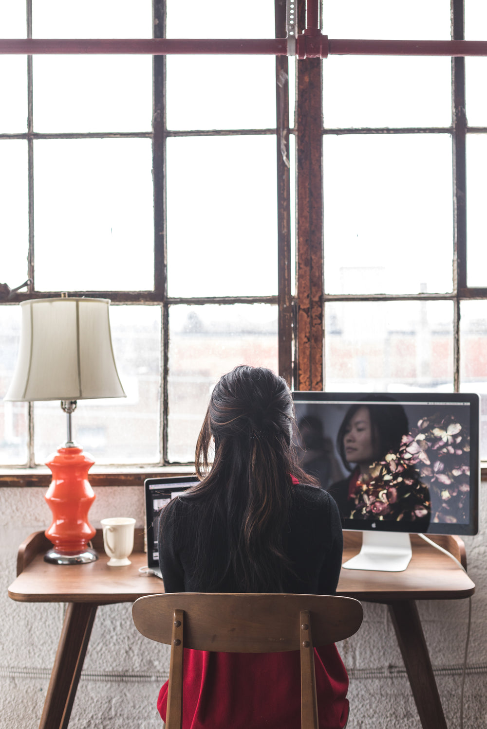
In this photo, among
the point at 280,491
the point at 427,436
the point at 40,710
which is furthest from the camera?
the point at 40,710

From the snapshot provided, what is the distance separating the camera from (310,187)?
78.7 inches

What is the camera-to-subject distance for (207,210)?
6.72 ft

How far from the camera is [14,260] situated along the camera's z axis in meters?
2.04

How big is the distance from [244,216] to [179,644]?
4.92 ft

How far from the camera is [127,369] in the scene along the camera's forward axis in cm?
202

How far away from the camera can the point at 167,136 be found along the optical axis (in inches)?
80.3

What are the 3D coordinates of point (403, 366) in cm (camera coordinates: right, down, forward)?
(58, 1, 203)

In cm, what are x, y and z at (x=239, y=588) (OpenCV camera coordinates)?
(-1, 43, 107)

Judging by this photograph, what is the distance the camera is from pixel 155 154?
2029mm

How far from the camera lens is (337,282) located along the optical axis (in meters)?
2.04

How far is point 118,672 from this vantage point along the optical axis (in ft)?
6.24

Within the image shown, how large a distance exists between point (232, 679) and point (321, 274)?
1.36m

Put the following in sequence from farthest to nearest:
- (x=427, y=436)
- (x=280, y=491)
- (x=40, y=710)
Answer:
(x=40, y=710), (x=427, y=436), (x=280, y=491)

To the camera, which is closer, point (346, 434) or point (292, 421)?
point (292, 421)

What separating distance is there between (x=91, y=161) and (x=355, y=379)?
1.25 m

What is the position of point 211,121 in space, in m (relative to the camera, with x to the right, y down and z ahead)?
(-0.12, -0.89, 2.04)

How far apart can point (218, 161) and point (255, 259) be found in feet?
1.27

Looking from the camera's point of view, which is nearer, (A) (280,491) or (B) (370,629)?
(A) (280,491)

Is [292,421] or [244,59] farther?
[244,59]

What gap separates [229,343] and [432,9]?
1446 mm

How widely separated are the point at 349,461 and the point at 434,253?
90 centimetres

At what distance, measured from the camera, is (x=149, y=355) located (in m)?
2.03
